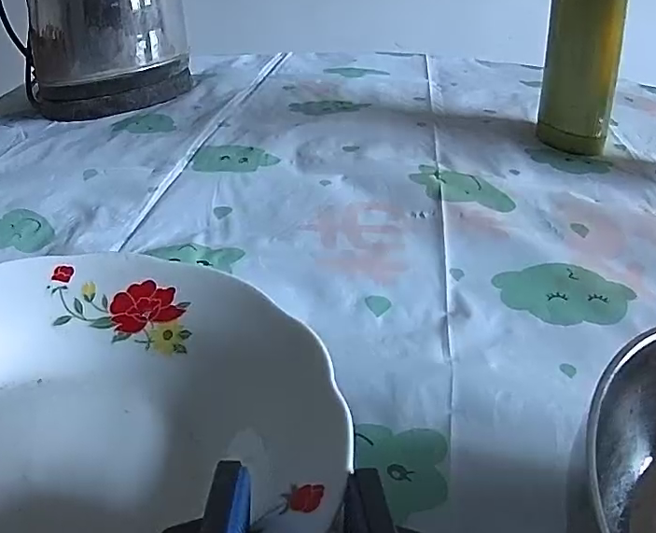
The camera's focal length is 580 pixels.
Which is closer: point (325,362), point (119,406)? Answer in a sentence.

The closer one is point (325,362).

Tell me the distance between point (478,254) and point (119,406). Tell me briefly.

18.6 centimetres or so.

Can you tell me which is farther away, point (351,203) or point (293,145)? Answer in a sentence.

Point (293,145) is deeper.

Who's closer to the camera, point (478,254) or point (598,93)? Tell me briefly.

Should be point (478,254).

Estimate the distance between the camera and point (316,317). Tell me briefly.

24.1 centimetres.

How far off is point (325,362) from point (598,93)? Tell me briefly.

Close to 35.4 centimetres.

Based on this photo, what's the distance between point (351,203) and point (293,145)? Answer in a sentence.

The distance is about 9.7 centimetres.

